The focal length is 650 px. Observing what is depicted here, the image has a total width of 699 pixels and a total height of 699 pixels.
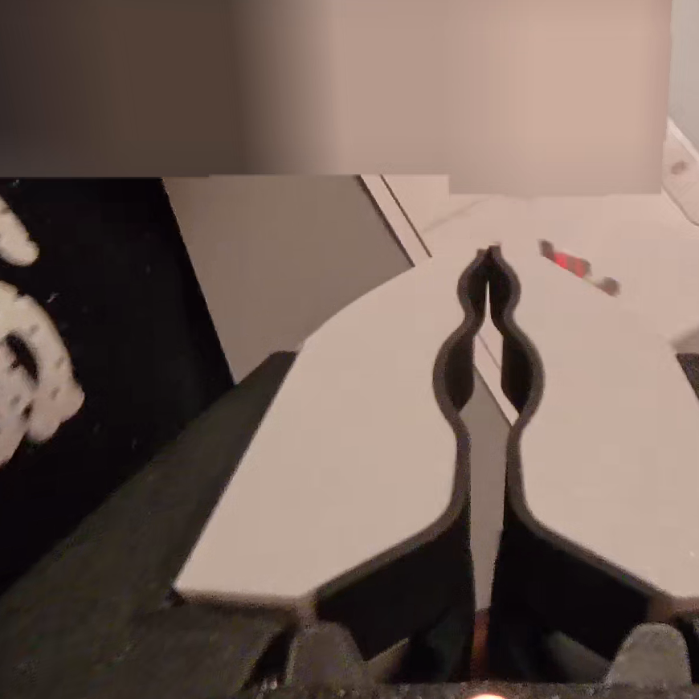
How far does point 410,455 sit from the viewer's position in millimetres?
81

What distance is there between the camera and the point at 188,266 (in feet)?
0.981

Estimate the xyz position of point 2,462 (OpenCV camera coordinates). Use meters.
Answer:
(-0.096, 0.031, 0.222)

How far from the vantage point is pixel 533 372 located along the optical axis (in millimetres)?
90

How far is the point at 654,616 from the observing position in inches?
2.39

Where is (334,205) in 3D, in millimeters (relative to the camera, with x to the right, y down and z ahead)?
(-4, -62, 278)

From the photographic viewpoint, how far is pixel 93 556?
0.077 m

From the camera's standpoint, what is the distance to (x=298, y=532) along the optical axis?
0.075 metres

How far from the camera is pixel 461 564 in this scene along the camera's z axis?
0.076 metres

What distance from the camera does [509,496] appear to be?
0.075 meters

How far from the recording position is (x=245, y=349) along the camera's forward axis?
0.273 metres
